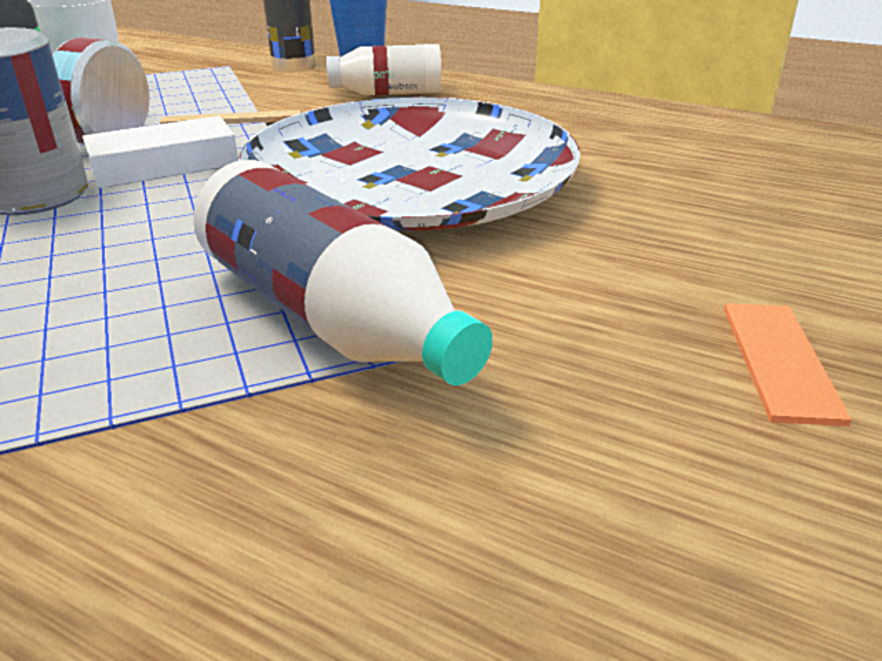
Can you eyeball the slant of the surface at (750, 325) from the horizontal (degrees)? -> 0 degrees.
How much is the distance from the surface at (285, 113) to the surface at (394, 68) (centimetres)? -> 12.1 cm.
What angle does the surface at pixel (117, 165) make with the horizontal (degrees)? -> 90 degrees.
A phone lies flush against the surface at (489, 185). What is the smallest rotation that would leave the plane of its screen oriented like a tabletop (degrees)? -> 0 degrees.
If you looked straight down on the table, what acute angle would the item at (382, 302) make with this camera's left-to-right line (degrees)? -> 49 degrees.
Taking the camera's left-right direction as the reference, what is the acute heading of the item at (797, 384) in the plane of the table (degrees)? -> 84 degrees.
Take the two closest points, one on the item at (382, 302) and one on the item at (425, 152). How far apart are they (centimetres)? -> 0.6 cm.
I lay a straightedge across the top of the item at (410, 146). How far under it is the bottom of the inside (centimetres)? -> 2.4 cm.
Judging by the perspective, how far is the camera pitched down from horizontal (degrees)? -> 33 degrees.
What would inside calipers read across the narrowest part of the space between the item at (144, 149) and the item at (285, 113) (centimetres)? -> 5.8 cm.
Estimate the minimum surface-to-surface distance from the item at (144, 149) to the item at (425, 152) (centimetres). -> 1.8 cm.
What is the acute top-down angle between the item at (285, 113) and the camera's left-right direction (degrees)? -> 7 degrees.
